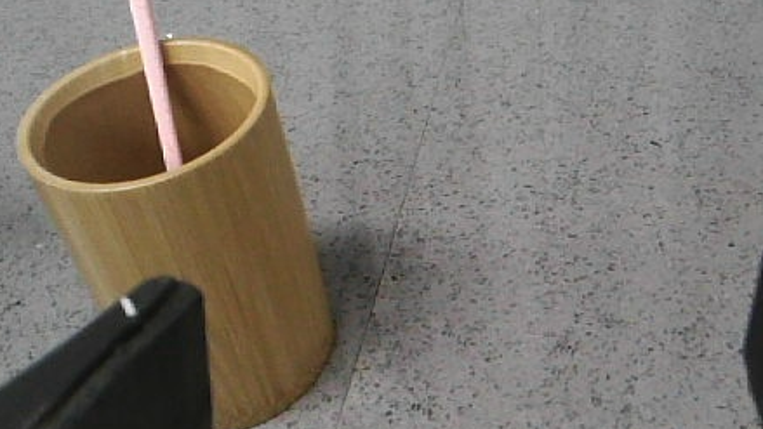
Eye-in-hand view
Query: Forward gap along the gripper's axis between gripper tips and the bamboo cylinder?
Result: 14 cm along the approach axis.
Query: do i go right to grab the bamboo cylinder? (Y/N)
Result: N
